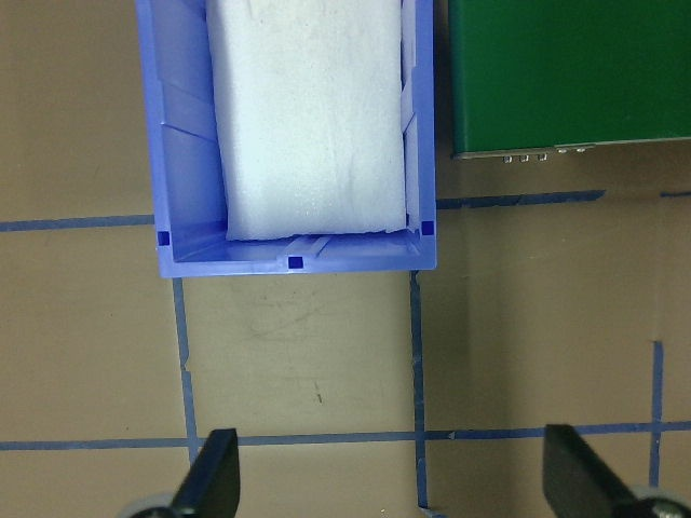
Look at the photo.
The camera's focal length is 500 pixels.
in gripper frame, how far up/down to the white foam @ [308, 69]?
Up by 19.3 centimeters.
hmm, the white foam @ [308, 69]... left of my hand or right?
Left.
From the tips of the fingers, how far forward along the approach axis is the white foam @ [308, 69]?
30.5 centimeters.
